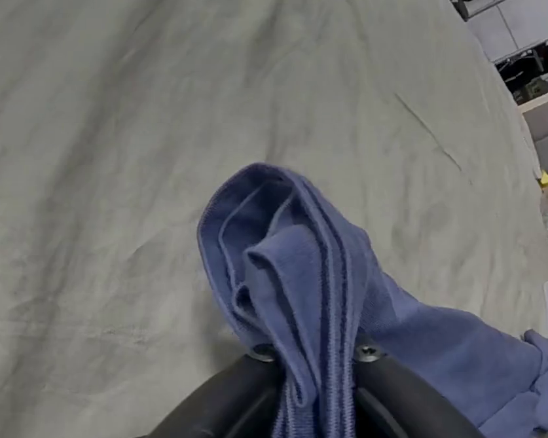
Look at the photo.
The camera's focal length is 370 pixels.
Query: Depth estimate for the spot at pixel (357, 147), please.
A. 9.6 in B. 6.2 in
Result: A. 9.6 in
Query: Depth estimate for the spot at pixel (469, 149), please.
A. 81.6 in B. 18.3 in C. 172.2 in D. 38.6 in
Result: B. 18.3 in
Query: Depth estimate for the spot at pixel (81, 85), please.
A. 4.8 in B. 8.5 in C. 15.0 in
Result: A. 4.8 in
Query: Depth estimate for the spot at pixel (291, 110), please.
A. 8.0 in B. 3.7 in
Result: A. 8.0 in
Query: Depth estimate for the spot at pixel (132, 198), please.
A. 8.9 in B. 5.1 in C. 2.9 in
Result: B. 5.1 in
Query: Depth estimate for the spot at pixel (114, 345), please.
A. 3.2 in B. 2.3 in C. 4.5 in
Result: C. 4.5 in
